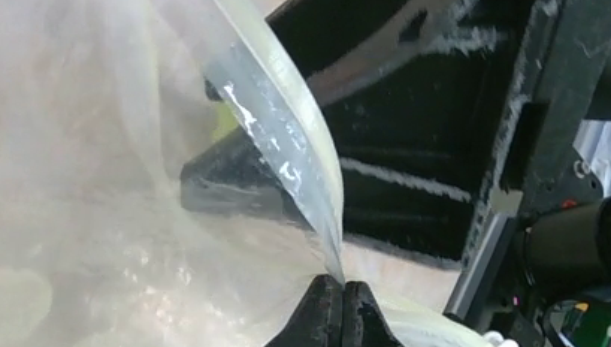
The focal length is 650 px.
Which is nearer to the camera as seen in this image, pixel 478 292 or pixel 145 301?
pixel 145 301

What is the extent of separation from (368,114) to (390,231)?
34 millimetres

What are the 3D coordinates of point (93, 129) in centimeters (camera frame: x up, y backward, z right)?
(1.8, -27.8, -8.9)

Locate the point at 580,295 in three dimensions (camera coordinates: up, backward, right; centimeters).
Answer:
(-7.4, -37.8, 16.6)

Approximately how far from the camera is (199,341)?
28.3 cm

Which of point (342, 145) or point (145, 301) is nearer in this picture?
point (342, 145)

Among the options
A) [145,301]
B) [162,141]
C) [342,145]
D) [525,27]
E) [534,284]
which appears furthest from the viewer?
[534,284]

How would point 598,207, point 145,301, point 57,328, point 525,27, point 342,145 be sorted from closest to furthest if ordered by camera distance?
point 525,27
point 342,145
point 57,328
point 145,301
point 598,207

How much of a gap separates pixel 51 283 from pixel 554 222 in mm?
289

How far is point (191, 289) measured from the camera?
0.285 metres

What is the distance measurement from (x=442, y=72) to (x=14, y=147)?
0.182 m

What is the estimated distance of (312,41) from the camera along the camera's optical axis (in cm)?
21.7

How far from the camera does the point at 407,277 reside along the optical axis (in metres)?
0.361

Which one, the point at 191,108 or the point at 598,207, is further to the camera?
the point at 598,207

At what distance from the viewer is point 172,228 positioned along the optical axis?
0.285 m

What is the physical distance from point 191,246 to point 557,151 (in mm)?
173

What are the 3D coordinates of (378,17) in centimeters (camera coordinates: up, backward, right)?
(5.0, -21.2, 2.4)

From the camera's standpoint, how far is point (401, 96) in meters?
0.155

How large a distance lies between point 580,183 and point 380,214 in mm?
331

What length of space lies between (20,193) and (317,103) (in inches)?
5.98

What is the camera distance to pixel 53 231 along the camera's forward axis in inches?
10.19

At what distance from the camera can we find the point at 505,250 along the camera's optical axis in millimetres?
398

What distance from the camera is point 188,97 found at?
0.989 feet
